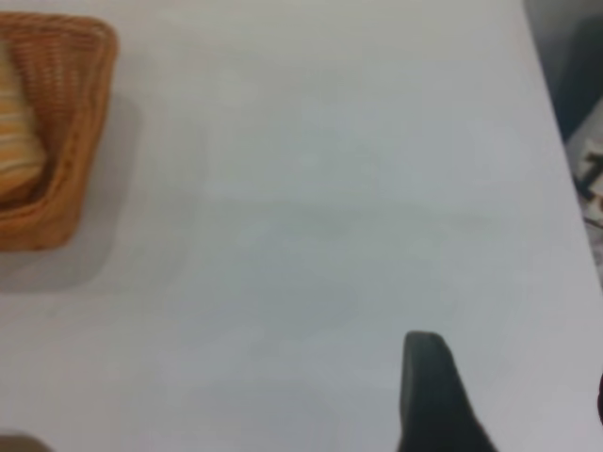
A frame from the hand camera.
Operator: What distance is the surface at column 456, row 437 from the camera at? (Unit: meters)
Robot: approx. 0.09 meters
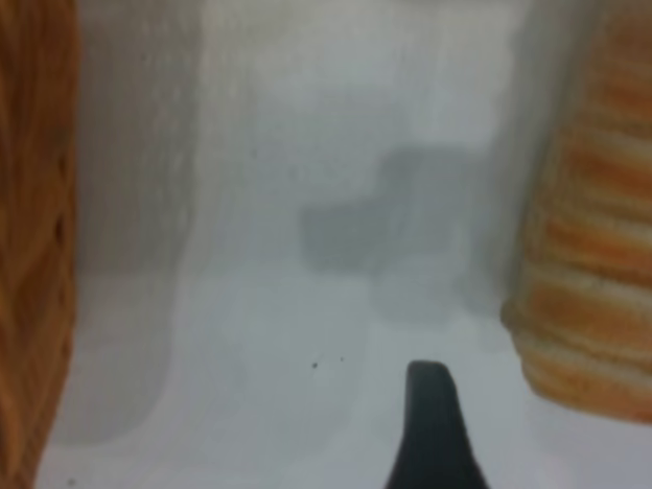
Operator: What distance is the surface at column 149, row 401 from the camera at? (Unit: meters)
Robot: approx. 0.22 meters
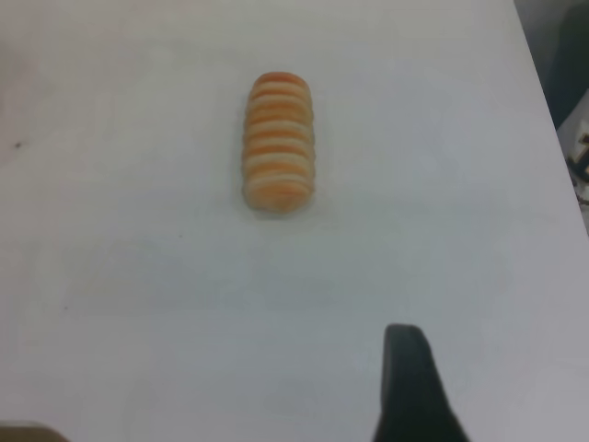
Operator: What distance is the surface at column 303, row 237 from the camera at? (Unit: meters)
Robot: approx. 0.47 meters
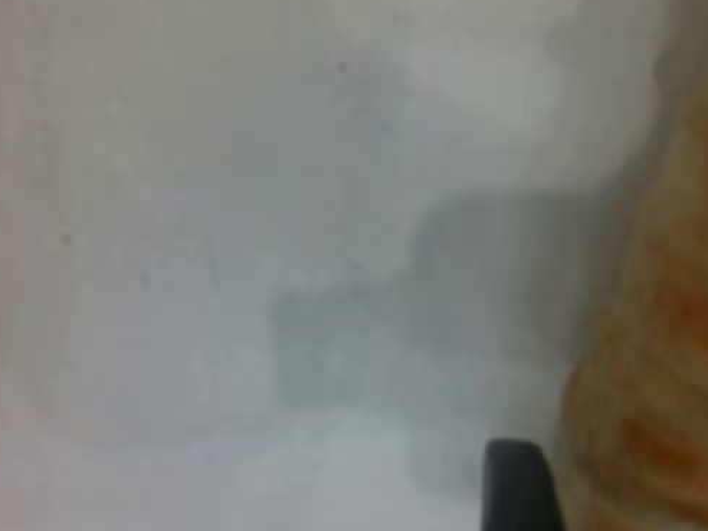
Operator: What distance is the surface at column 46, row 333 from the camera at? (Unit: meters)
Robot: approx. 0.15 meters
